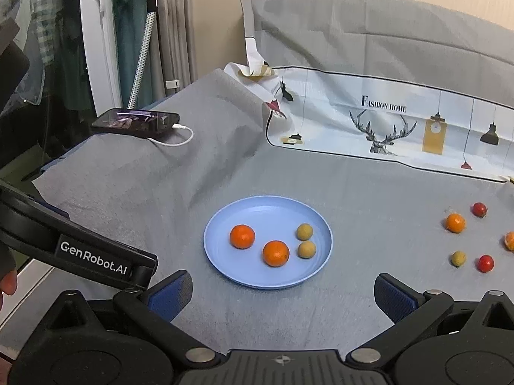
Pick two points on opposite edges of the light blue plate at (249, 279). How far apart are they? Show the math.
True size: about 19.7 cm
Opposite edges: (203, 242), (332, 242)
Size in pixels = 332 - 203 = 129 px
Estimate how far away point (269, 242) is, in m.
0.408
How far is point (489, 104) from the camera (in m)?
0.566
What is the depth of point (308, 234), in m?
0.450
